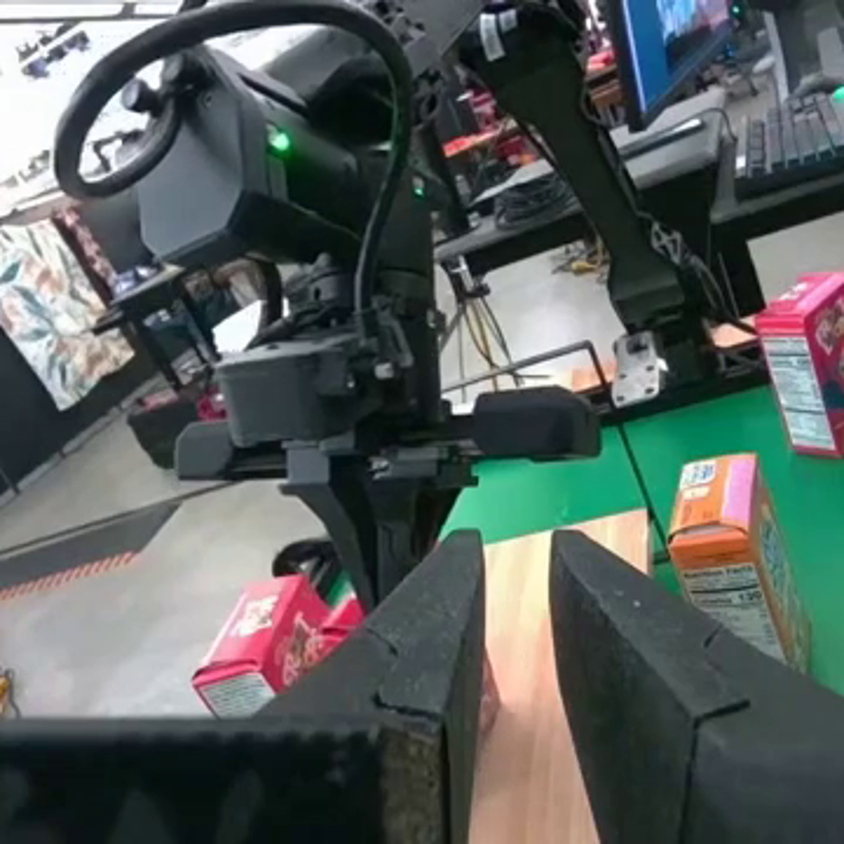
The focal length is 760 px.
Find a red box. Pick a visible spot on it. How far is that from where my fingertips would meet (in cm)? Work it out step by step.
Where the fingertips would meet: at (518, 562), depth ≈ 11.0 cm
Red box: at (812, 320), depth ≈ 54.2 cm
Ahead = object depth − fingertip depth = 54.2 − 11.0 = 43.2 cm
Right of the fingertips ≈ 25.1 cm
Down from the fingertips ≈ -9.8 cm
Straight-line distance = √(ahead² + right² + down²) = √(43.2² + 25.1² + (-9.8)²) = 50.9 cm
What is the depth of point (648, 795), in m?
0.069
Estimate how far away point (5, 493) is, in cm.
538.6
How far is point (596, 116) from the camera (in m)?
0.582
